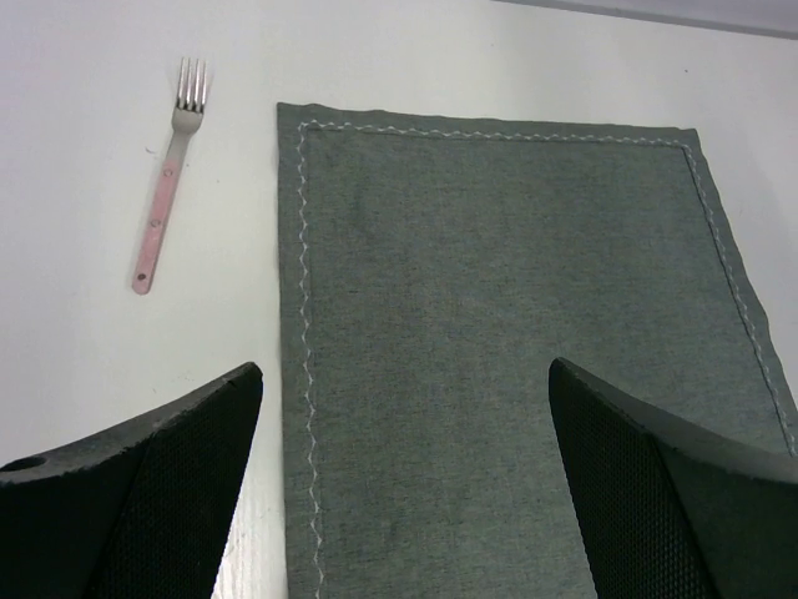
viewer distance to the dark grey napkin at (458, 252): 0.444 meters
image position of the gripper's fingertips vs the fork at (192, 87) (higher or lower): lower
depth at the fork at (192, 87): 0.438 meters
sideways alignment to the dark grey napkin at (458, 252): 0.050 meters right
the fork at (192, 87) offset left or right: 0.190 meters left
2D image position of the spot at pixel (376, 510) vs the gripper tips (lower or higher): lower
